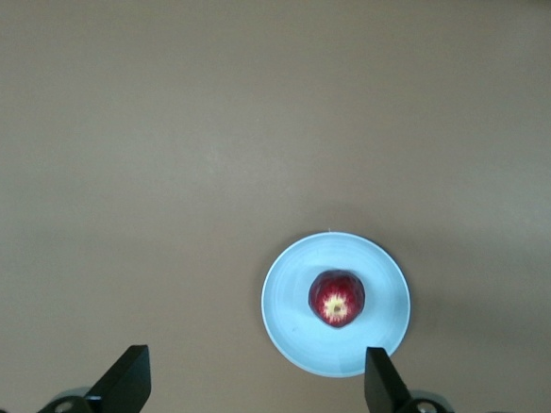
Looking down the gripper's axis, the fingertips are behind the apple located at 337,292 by 266 millimeters.
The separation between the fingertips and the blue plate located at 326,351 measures 372 millimeters.
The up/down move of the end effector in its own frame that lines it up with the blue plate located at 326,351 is 138 millimeters down.
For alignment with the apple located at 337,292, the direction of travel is right.
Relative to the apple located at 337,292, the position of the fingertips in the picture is lower.
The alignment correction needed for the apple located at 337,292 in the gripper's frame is 77 millimeters right and 35 millimeters down.
